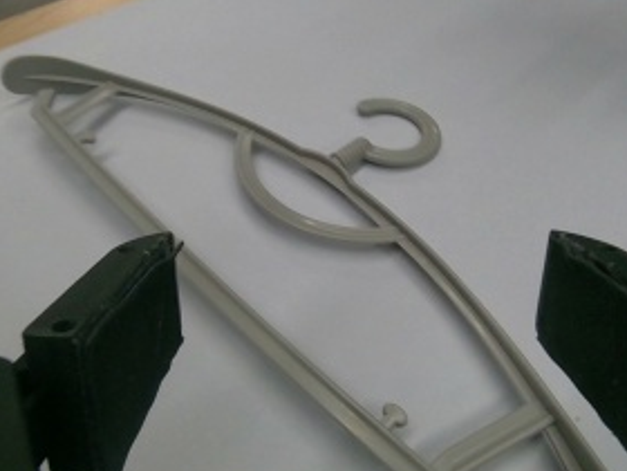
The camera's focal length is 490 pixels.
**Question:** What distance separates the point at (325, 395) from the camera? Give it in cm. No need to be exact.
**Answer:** 19cm

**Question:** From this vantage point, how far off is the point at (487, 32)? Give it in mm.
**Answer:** 391mm

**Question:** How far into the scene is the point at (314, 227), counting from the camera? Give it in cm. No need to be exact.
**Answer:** 25cm

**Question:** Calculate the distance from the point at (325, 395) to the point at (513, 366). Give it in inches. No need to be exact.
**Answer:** 3in

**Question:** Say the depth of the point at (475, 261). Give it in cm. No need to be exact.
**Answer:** 24cm

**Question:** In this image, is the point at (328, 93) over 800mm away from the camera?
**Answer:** no

